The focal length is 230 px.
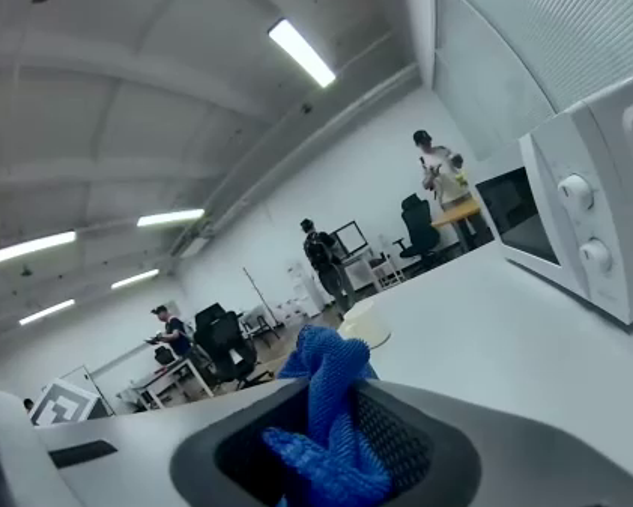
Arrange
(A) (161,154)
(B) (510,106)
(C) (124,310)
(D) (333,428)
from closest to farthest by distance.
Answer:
(D) (333,428) → (B) (510,106) → (A) (161,154) → (C) (124,310)

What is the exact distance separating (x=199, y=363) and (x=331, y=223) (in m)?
2.955

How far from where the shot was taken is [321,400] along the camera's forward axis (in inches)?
3.30

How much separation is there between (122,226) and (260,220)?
2542 millimetres

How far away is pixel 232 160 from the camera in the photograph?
390.2 centimetres

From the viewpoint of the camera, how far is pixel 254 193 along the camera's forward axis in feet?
13.484

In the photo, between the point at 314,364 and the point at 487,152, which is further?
the point at 487,152

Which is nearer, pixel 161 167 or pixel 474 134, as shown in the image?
pixel 474 134

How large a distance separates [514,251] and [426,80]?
3.628 meters

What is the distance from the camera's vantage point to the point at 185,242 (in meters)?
4.727

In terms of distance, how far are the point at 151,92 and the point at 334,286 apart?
10.645 ft

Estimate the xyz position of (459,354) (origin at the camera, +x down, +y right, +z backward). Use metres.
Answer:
(0.159, 0.226, -0.305)

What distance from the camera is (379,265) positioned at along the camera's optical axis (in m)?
3.134

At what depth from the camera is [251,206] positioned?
445.1 centimetres

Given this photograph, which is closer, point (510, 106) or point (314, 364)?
point (314, 364)

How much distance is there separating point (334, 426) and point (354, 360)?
0.096ft

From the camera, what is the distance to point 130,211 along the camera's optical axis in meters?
3.336

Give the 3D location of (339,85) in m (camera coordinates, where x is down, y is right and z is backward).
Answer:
(-2.483, 0.306, -2.944)

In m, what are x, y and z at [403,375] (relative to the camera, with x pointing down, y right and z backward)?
(0.207, 0.147, -0.342)

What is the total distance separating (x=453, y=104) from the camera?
2.447 meters

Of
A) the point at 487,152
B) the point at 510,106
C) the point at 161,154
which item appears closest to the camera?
the point at 510,106

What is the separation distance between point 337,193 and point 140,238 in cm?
398.0

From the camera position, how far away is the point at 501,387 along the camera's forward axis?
0.199 m
